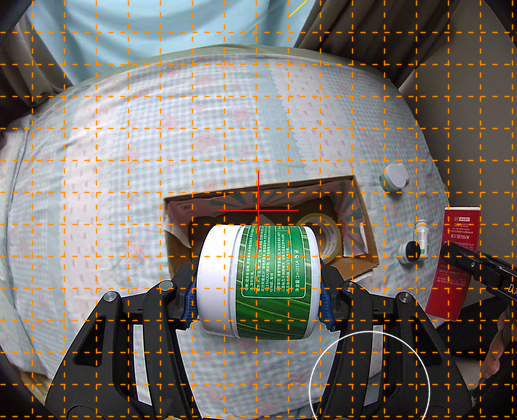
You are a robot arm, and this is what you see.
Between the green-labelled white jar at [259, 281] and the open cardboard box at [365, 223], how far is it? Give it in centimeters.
around 29 cm
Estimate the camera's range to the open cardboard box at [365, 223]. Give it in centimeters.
around 31 cm
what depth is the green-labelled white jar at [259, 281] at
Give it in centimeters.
around 9 cm
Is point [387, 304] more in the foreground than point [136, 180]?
yes
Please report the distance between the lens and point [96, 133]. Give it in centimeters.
around 40 cm
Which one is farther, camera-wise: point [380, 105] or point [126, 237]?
point [380, 105]
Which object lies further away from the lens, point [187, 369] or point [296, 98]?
point [296, 98]
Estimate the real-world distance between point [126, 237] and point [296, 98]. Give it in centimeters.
around 55 cm
